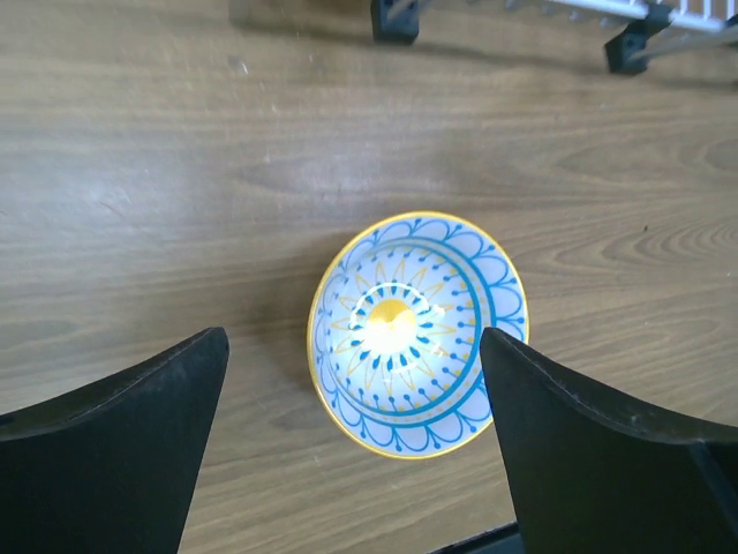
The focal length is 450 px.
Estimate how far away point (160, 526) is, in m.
0.10
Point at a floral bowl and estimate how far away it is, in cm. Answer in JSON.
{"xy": [406, 300], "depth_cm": 26.3}
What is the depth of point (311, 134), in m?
0.25
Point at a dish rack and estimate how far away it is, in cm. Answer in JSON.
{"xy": [695, 23], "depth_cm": 25.9}
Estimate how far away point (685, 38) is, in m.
0.27
